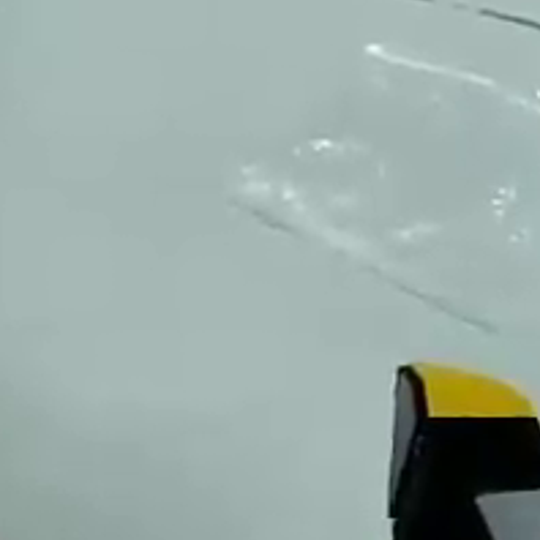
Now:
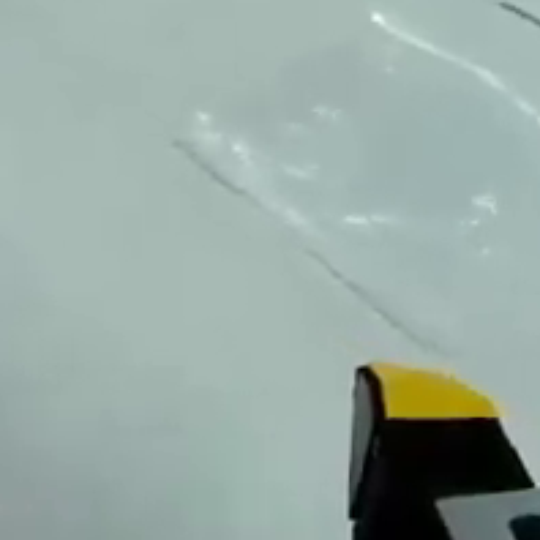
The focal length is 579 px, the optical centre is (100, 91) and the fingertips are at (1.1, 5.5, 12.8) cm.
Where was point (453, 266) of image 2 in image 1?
[495, 257]
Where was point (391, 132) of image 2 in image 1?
[410, 150]
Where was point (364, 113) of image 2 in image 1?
[382, 136]
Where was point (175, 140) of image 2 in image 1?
[229, 199]
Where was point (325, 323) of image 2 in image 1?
[393, 330]
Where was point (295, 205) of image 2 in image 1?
[344, 233]
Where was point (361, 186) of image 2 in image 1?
[398, 203]
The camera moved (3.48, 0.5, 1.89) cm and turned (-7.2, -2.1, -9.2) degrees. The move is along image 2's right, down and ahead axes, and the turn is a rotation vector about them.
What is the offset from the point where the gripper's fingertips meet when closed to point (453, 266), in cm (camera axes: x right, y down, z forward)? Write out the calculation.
Match in image 1: (495, 257)
Lens distortion: too large to triangulate
Estimated depth ≈ 23.3 cm
Right of the camera ≈ 17.1 cm
Down from the camera ≈ 8.5 cm
Offset = (right, down, depth) − fingertips = (17.1, 8.5, 23.3) − (1.1, 5.5, 12.8) = (16.0, 3.0, 10.5) cm
Between the fingers? no
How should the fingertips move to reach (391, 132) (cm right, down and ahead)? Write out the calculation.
Match in image 1: (410, 150)
Lens distortion: too large to triangulate
Estimated depth ≈ 30.8 cm
Right of the camera ≈ 17.0 cm
Down from the camera ≈ 2.4 cm
Offset = (right, down, depth) − fingertips = (17.0, 2.4, 30.8) − (1.1, 5.5, 12.8) = (15.9, -3.1, 18.0) cm
Between the fingers? no
